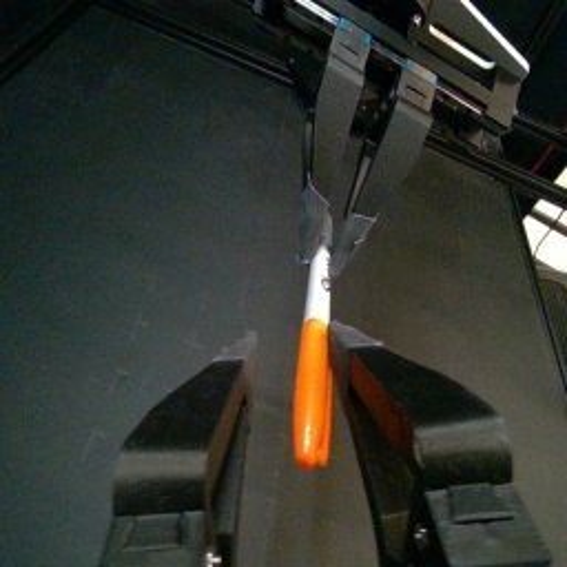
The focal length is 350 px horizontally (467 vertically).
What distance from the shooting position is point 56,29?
1.616 ft

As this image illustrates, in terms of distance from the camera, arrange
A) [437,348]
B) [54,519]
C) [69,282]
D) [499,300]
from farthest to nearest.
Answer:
[499,300] > [437,348] > [69,282] > [54,519]

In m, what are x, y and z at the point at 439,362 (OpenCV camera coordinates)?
(0.176, 0.063, 0.387)

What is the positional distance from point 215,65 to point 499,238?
48.2 cm

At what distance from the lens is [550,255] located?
0.911 meters

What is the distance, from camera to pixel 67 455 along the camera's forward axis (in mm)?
264

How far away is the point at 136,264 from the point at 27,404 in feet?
0.426

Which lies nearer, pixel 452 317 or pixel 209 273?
pixel 209 273

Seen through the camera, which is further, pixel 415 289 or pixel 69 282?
pixel 415 289

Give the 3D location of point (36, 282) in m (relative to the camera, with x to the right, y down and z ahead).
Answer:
(-0.230, -0.004, 0.320)

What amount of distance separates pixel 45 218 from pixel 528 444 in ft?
1.759

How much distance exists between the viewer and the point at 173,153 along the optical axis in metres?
0.438

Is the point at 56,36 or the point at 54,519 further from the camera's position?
the point at 56,36

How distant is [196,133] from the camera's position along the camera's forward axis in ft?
1.524

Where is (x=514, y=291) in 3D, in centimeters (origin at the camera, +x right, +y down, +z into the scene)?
(31.9, 0.4, 47.2)

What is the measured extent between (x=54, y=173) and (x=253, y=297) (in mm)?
246

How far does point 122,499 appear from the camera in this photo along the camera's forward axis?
0.061m

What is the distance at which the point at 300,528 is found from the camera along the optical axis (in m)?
0.279

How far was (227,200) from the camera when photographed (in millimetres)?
422

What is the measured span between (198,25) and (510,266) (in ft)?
1.841

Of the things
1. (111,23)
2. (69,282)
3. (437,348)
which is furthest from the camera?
(111,23)

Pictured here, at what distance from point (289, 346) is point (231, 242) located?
11.4 centimetres

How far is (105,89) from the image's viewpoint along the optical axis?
46.3cm
